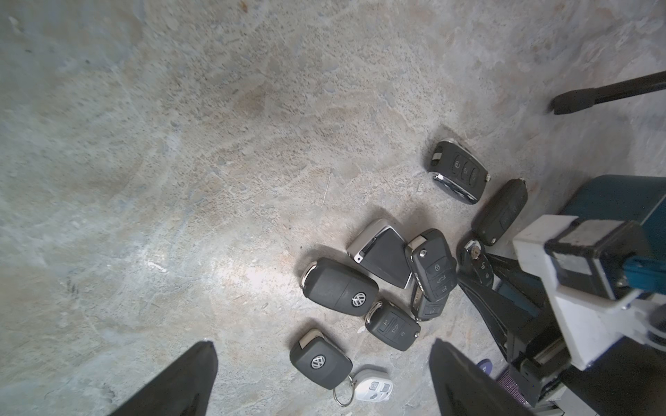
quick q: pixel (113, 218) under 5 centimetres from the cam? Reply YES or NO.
NO
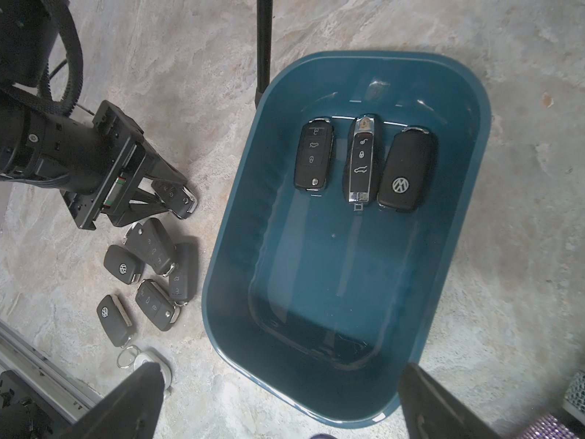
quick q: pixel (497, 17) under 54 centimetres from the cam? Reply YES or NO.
YES
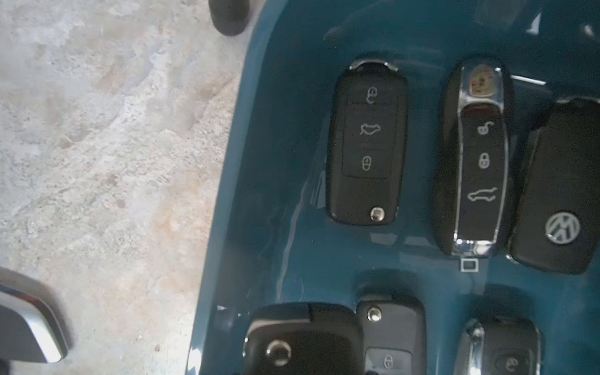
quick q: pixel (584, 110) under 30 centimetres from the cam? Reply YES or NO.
YES
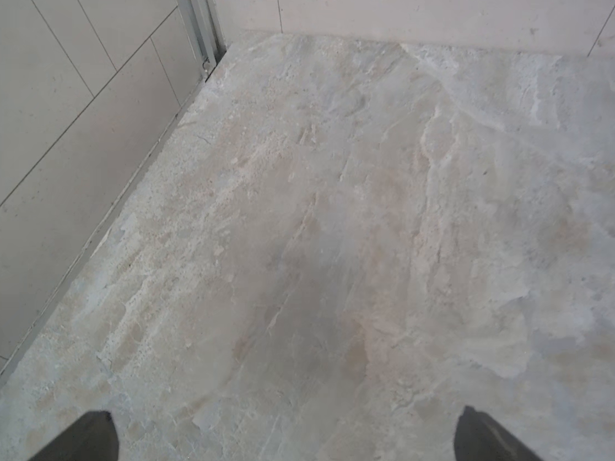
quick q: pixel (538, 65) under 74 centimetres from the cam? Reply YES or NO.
YES
